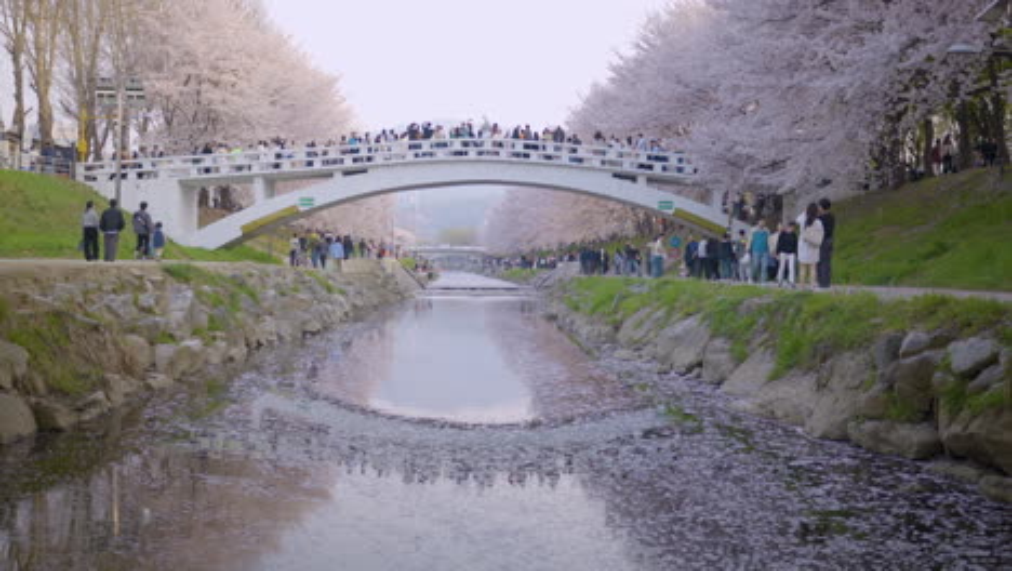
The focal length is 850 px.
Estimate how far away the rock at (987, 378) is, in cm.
792.6
